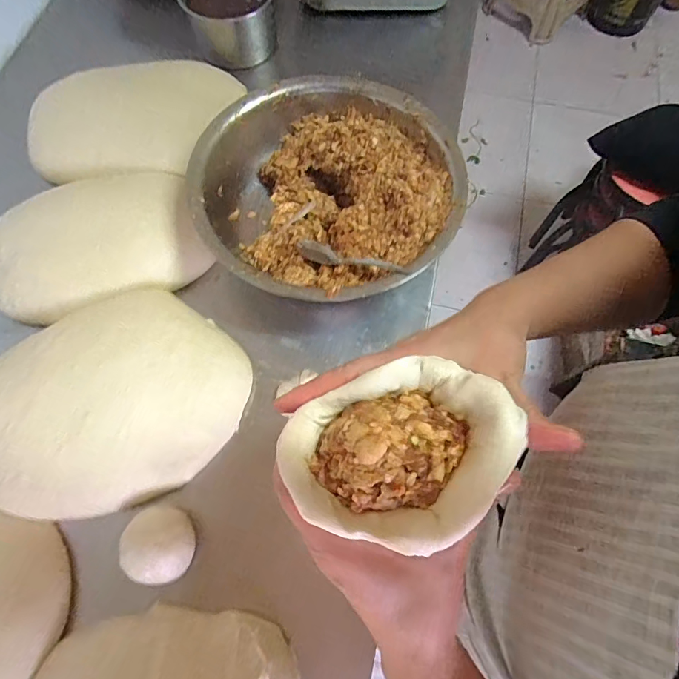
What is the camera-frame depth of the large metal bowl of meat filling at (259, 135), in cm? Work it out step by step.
Edge pixels: (187, 189), (468, 189)
Real span across the line of sight ≈ 38.2 cm
Apparent span = 468 - 187 = 281 px
Focal length ≈ 440 px
Distance from the camera = focal length * real span / apparent span = 440 * 38.2 / 281 = 59.8 cm
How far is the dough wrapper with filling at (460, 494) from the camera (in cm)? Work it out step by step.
Edge pixels: (275, 445), (527, 443)
Real span across the line of sight ≈ 12.9 cm
Apparent span = sqrt((527 - 275)^2 + (445 - 443)^2) = 252 px
Distance from the camera = focal length * real span / apparent span = 440 * 12.9 / 252 = 22.5 cm
